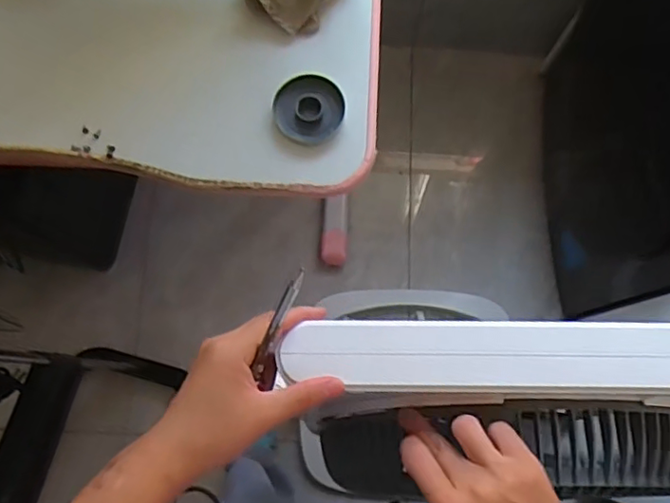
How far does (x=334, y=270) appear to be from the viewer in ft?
4.425

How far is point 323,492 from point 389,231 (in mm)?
587

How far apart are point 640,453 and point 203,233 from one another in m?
1.098

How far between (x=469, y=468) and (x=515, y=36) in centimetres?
123.0

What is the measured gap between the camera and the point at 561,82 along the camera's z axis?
4.247ft

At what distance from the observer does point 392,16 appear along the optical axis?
1434 mm

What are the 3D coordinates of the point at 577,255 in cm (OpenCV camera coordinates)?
(51.1, 0.9, 123.5)

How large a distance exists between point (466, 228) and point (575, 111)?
1.125ft

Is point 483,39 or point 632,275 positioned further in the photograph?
point 483,39

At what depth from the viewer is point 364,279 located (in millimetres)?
1339

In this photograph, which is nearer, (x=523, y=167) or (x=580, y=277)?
(x=580, y=277)

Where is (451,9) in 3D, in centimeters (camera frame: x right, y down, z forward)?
(27.6, -57.5, 139.2)

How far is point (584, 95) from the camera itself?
1.243 metres

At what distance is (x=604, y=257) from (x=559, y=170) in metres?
0.234

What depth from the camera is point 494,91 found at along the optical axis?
54.88 inches

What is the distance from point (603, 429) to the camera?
1.569 ft

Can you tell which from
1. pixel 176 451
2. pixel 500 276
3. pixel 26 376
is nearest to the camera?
pixel 176 451

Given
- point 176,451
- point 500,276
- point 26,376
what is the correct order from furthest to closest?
point 500,276 → point 26,376 → point 176,451

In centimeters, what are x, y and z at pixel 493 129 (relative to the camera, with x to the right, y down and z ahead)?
(37.9, -29.0, 139.7)

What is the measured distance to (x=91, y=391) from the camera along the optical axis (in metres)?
1.233

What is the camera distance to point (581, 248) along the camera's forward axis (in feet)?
4.030

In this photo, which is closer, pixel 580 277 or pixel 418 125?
pixel 580 277

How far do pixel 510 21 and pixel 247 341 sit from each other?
1239mm
